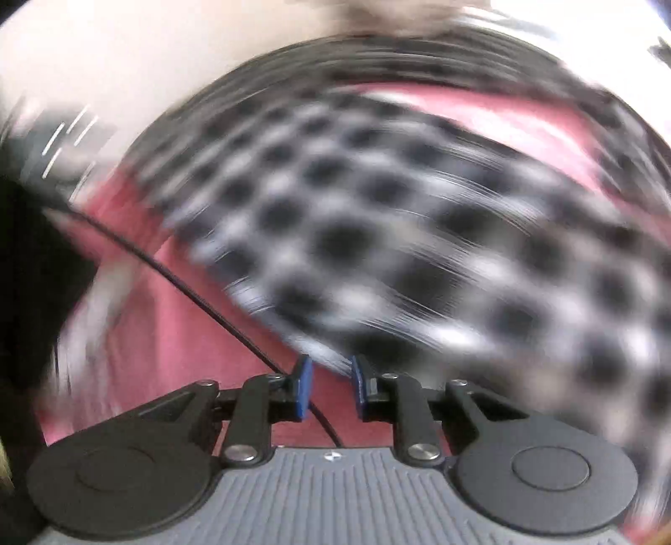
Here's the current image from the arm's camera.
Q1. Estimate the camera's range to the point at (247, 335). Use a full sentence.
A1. The point at (247, 335) has a depth from the camera of 22.4 centimetres.

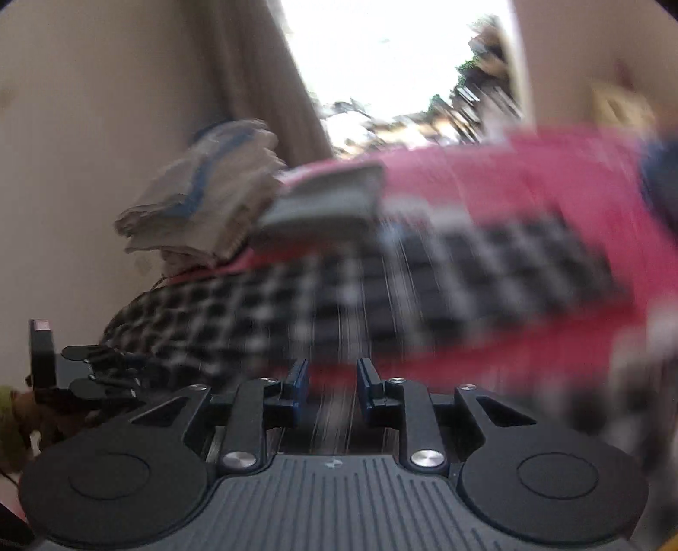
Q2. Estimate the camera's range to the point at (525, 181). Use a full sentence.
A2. The point at (525, 181) has a depth from the camera of 54.6 centimetres.

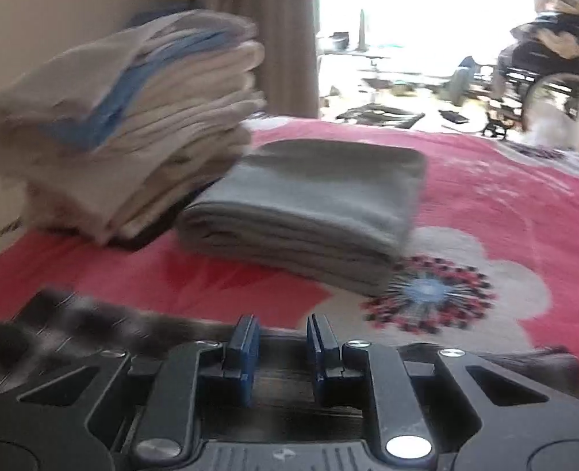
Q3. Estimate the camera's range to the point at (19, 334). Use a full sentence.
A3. The point at (19, 334) has a depth from the camera of 30.8 centimetres.

